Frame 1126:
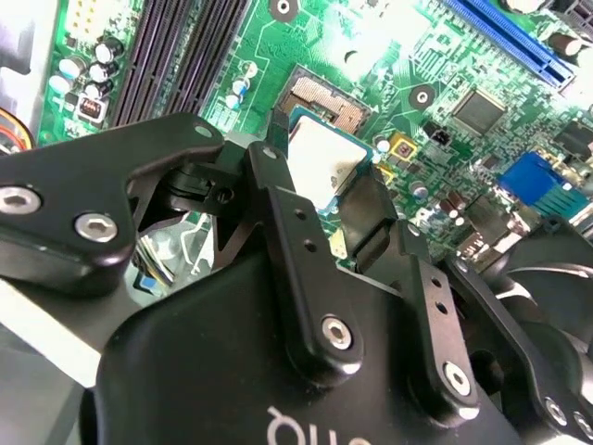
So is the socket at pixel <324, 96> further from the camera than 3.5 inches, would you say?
yes
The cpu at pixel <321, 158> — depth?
6.0 inches
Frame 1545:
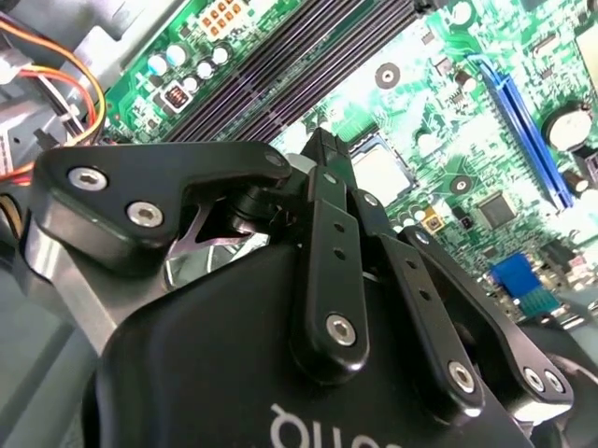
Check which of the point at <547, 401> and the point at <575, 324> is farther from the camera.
the point at <575, 324>
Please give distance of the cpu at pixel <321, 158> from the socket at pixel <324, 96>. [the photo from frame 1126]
1.4 inches
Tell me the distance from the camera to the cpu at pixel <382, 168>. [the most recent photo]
7.6 inches
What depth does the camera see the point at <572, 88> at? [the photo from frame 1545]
7.0 inches
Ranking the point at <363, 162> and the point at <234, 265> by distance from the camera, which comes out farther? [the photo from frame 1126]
the point at <363, 162>
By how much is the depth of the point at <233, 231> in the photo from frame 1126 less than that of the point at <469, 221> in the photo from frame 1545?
3.8 inches
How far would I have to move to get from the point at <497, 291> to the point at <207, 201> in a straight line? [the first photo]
5.7 inches
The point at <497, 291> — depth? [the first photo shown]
6.8 inches
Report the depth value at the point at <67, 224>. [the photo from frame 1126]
2.4 inches
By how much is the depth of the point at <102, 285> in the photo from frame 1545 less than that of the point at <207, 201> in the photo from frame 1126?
1.5 inches
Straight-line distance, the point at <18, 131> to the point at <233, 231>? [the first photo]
5.0 inches
